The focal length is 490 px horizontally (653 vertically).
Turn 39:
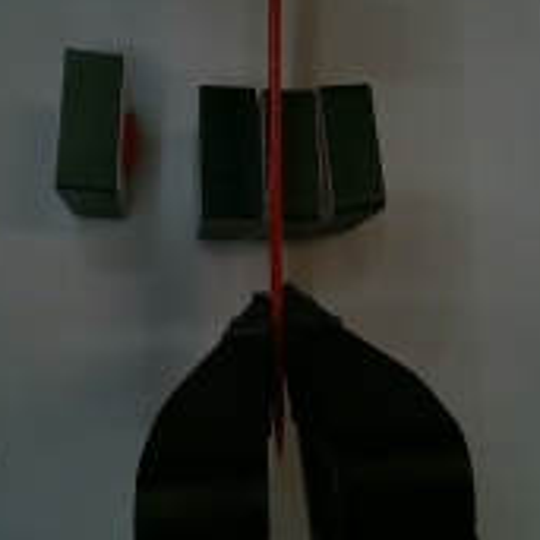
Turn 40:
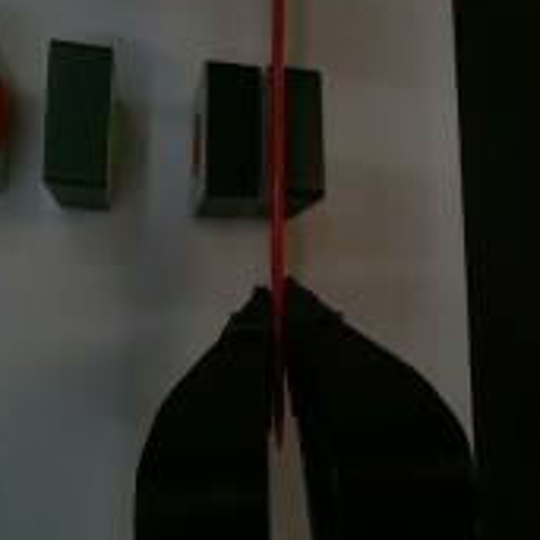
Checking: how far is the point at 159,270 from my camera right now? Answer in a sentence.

I'd estimate 7.2 inches.

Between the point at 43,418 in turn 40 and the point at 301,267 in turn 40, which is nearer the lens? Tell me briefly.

Should be the point at 43,418 in turn 40.

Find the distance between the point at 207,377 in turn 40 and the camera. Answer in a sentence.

It's 3.7 inches away.

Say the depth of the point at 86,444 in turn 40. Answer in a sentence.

The camera is 6.8 inches from the point at 86,444 in turn 40.

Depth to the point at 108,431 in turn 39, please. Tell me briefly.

Maybe 6.9 inches.

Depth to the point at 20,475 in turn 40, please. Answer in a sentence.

It's roughly 6.7 inches from the lens.

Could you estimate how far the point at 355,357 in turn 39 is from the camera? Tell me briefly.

Somewhere near 3.9 inches.

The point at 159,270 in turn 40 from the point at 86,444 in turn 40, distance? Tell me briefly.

Just about 2.1 inches.

